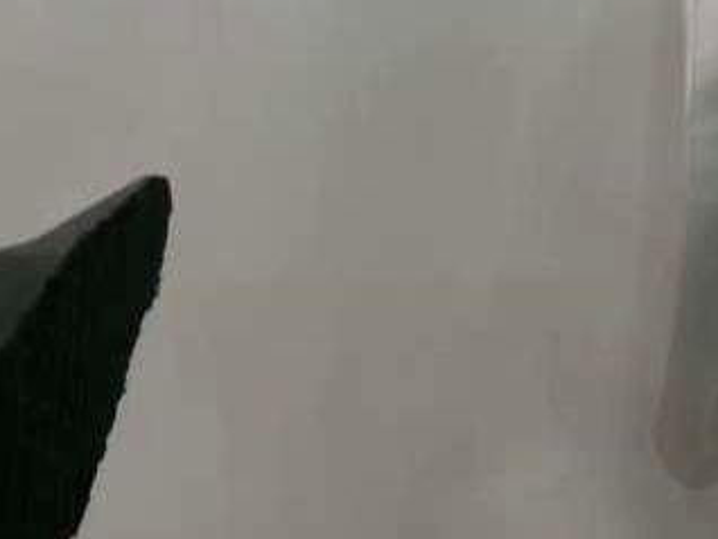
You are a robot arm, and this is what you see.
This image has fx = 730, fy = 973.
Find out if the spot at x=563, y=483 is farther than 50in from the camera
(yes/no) no
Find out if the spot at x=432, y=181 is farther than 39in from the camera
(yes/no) no
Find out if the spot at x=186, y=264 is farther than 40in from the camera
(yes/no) no
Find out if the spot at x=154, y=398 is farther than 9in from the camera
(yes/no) yes
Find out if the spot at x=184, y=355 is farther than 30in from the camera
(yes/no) no
